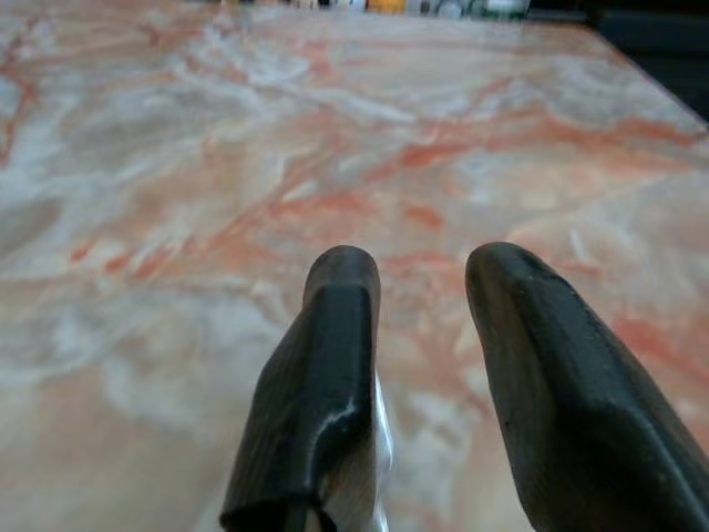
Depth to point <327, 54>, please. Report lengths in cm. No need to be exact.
That's 51 cm.
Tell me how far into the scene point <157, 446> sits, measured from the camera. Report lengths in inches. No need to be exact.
Estimated at 6 in.
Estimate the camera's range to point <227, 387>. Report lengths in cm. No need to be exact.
Maybe 18 cm.
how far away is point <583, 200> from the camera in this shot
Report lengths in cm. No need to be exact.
Roughly 30 cm from the viewpoint.
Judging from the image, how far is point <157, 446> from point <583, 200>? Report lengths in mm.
roughly 285 mm
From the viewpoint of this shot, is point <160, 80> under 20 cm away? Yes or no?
no
